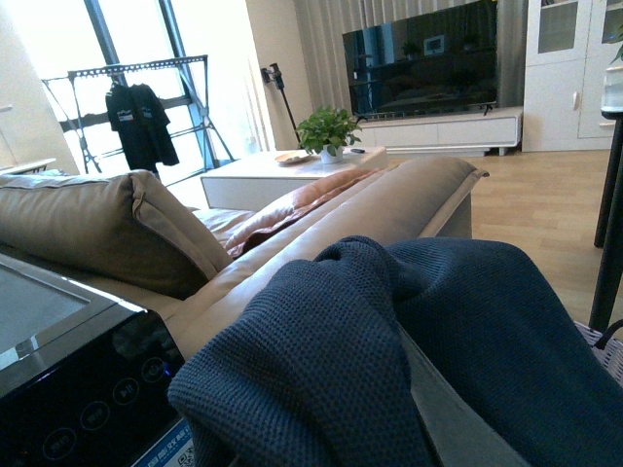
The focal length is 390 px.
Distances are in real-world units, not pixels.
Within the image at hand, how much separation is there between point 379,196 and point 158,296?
482mm

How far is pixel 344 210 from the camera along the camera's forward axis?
0.79 meters

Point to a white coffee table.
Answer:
(274, 170)

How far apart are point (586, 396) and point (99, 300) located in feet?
1.11

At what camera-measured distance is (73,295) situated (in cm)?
35.0

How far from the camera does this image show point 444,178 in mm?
1009

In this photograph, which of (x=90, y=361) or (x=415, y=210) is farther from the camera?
(x=415, y=210)

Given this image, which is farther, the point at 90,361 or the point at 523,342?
the point at 90,361

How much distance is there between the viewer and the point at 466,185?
43.60 inches

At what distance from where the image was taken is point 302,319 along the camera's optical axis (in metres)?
0.07

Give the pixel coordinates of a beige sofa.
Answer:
[321, 215]

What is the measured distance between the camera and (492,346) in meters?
0.10

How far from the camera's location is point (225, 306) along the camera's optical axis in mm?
559

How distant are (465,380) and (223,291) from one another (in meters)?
0.55

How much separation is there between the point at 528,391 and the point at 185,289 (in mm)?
707

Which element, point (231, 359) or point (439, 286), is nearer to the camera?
point (231, 359)

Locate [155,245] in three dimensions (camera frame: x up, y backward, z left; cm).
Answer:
(-1.1, -67.6, 27.2)

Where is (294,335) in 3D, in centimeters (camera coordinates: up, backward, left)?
(-1.6, -6.5, 0.3)

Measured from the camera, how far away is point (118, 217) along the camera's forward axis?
2.084ft
